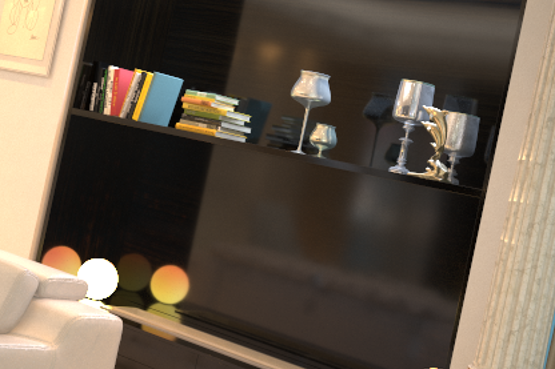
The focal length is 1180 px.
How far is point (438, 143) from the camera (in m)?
4.73
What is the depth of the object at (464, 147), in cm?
500.0
